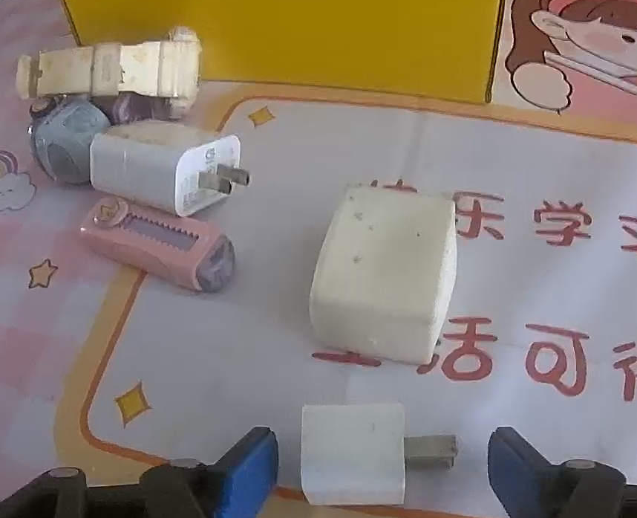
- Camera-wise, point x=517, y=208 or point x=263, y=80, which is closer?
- point x=517, y=208
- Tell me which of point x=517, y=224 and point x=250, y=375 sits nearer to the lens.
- point x=250, y=375
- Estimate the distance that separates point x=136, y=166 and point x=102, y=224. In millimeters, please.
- approximately 28 millimetres
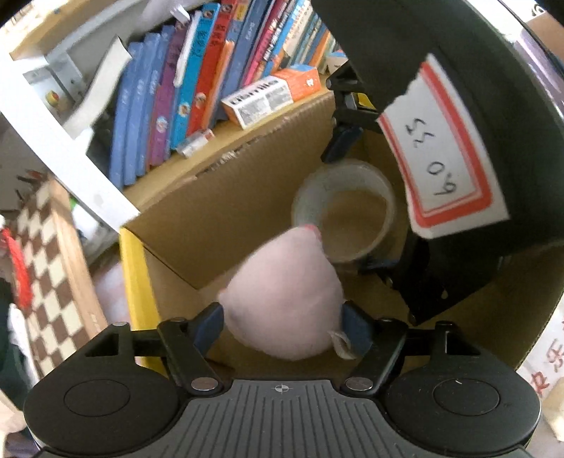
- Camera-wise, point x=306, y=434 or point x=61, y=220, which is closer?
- point x=306, y=434
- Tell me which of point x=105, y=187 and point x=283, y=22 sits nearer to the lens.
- point x=105, y=187
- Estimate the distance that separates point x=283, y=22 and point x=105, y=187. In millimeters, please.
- approximately 346 millimetres
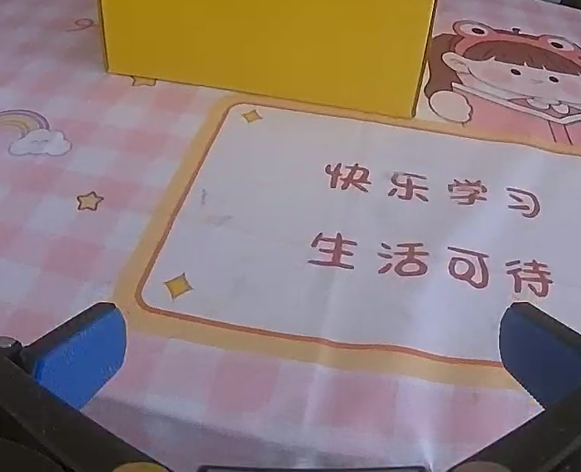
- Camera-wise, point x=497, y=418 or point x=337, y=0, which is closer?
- point x=497, y=418
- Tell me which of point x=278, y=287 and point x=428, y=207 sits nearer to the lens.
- point x=278, y=287
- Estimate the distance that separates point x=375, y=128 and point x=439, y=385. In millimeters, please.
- approximately 199 millimetres
